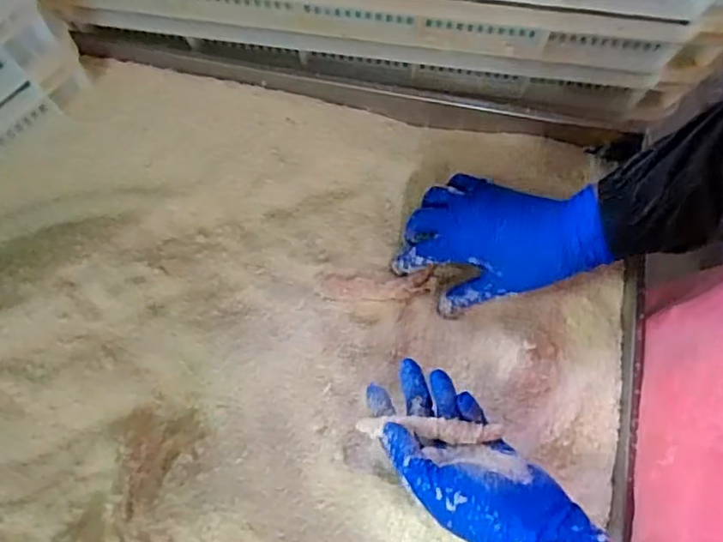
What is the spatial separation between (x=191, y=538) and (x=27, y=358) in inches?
8.29

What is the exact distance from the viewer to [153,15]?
0.49 meters

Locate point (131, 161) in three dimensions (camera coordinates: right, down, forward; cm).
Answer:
(-21.8, -10.4, 55.5)

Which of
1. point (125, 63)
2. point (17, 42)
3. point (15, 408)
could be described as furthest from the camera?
point (125, 63)

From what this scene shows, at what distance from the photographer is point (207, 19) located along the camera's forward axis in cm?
48.9

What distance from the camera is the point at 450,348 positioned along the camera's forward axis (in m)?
0.50

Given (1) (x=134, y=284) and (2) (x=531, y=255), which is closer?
(2) (x=531, y=255)

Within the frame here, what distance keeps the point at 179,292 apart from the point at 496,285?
0.914ft

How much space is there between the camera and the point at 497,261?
17.95 inches

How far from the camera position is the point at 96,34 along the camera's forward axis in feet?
1.72

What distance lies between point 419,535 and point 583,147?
36.2cm

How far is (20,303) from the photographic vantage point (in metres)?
0.50

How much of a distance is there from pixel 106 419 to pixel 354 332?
22.8cm

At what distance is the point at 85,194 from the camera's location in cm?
56.6

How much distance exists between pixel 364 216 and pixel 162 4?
245 mm

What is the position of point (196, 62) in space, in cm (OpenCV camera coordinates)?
(-15.0, -19.0, 53.2)

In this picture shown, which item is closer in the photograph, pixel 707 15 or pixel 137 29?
pixel 707 15

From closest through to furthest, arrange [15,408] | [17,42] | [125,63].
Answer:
[17,42]
[15,408]
[125,63]

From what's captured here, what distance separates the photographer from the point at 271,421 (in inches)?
18.76

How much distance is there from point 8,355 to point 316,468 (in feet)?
0.91

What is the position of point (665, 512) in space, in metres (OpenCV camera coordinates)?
(0.166, 0.132, 0.320)

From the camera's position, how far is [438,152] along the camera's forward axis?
0.54m

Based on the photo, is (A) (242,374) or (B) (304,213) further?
(B) (304,213)
